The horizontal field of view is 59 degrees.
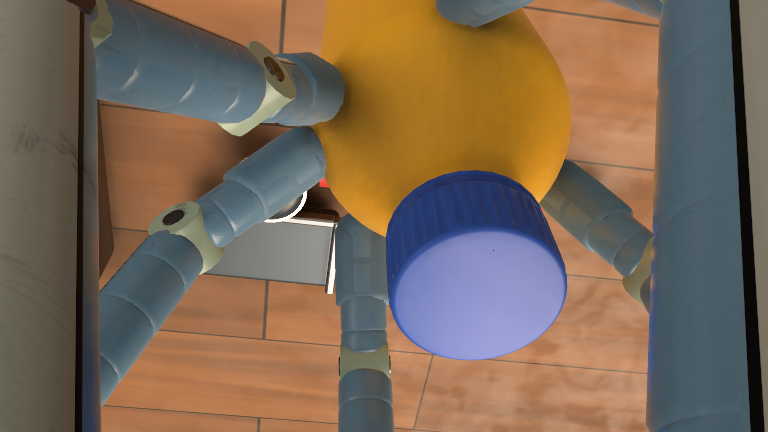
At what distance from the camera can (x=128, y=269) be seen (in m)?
0.138

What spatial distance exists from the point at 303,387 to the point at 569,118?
42.1 centimetres

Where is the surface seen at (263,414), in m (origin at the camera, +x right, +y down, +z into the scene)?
(-0.099, 0.163, 0.555)

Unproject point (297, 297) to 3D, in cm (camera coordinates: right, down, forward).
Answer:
(-6.2, 5.9, 48.5)

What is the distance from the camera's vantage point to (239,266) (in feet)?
1.459

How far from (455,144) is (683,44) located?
75mm

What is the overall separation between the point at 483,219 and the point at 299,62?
0.053 meters

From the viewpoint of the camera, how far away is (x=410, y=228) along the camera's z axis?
0.396 ft

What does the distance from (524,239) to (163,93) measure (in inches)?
2.40

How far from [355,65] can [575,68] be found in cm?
26.9

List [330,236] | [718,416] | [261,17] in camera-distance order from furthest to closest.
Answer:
[330,236] → [261,17] → [718,416]

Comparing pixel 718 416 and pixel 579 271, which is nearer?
pixel 718 416

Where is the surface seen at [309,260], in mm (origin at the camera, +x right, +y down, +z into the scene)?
(-49, 29, 443)

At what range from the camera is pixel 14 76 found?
62mm

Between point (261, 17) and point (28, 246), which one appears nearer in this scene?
point (28, 246)

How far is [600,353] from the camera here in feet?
1.713

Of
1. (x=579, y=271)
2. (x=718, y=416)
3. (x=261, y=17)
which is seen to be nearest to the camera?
(x=718, y=416)

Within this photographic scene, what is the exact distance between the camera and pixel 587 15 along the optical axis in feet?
1.224

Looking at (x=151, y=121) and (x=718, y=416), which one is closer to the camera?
(x=718, y=416)

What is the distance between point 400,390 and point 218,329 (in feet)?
0.501

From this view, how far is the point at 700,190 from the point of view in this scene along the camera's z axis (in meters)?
0.054

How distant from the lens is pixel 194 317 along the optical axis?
49.4 cm

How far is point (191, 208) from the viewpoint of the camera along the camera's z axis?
0.498ft
